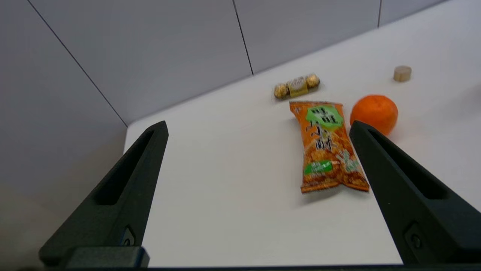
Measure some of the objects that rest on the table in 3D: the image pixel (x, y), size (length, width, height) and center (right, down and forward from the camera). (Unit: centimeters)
- orange snack bag: [330, 160]; [20.0, 9.4, 5.3]; [14.6, 1.1, 42.7] cm

